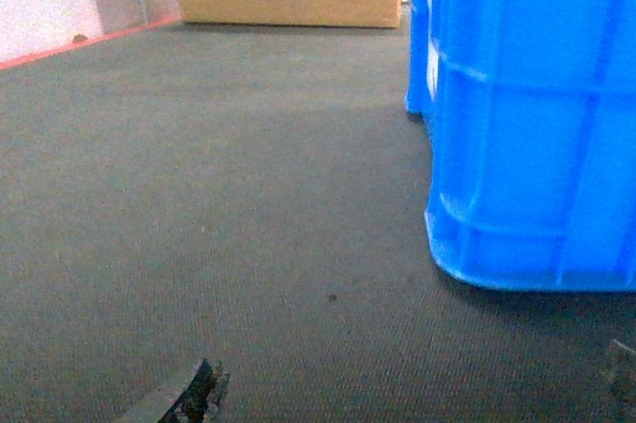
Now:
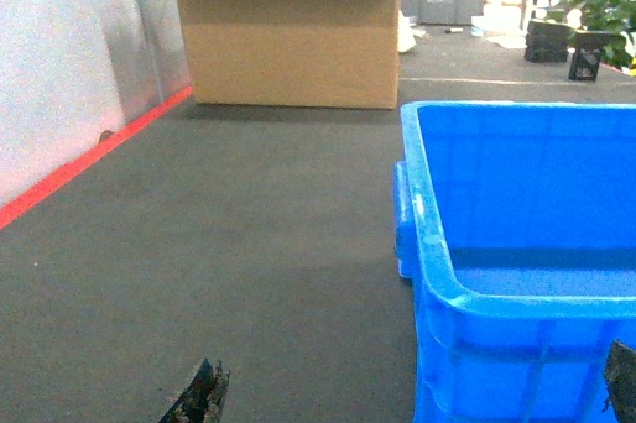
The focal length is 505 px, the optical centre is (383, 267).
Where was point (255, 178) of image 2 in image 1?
[248, 63]
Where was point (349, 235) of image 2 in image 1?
[347, 93]
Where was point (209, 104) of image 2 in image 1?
[202, 23]
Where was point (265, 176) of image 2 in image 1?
[258, 62]
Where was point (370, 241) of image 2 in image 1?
[370, 97]
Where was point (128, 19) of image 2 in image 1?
out of view
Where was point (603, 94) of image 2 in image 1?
hidden
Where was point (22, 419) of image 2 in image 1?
out of view
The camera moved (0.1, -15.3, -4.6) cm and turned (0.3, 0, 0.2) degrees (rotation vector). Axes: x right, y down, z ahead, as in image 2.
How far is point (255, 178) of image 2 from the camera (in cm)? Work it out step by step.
Match in image 1: (248, 63)
Lens distortion: small
With the camera's turn undone = (248, 63) rotated by (-0.3, 0, -0.2) degrees = (248, 67)
Shift in y = 67 - 178 = -111 px
Pixels from centre = 67 - 267 = -200 px
Depth = (focal length · move down - pixels from centre · move ahead) / shift = (505 · (-15.3) - (-200) · (-4.6)) / (-111) = (-7726.5 - 920) / (-111) = -8646.5 / (-111) = 77.9 cm
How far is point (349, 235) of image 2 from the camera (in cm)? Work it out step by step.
Match in image 1: (347, 93)
Lens distortion: small
With the camera's turn undone = (347, 93) rotated by (-0.3, 0, -0.2) degrees = (346, 96)
Shift in y = 96 - 235 = -139 px
Pixels from centre = 96 - 267 = -171 px
Depth = (focal length · move down - pixels from centre · move ahead) / shift = (505 · (-15.3) - (-171) · (-4.6)) / (-139) = (-7726.5 - 786.6) / (-139) = -8513.1 / (-139) = 61.2 cm
